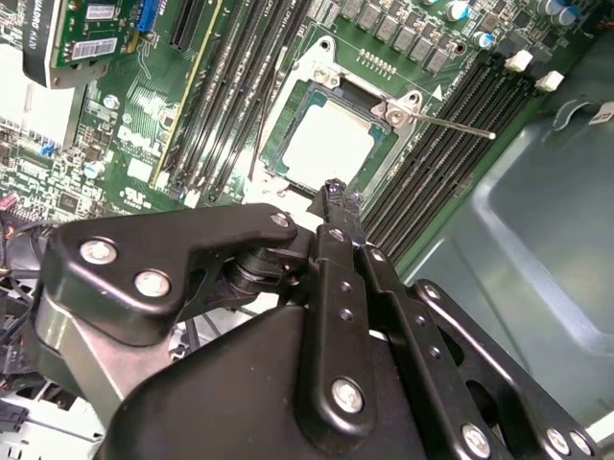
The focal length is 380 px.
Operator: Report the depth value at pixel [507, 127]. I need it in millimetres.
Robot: 213 millimetres
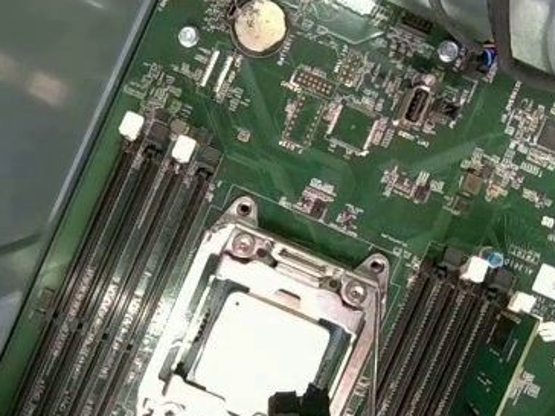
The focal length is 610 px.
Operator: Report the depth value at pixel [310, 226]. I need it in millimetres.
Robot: 236 millimetres
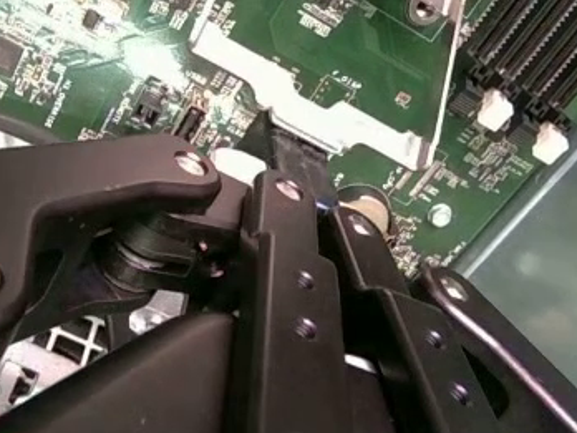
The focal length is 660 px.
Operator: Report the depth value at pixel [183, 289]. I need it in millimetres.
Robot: 117 millimetres
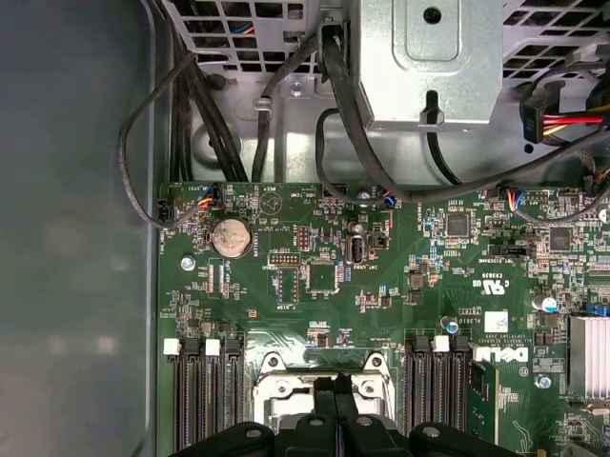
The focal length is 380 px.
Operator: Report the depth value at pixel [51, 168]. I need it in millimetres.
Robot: 118 millimetres
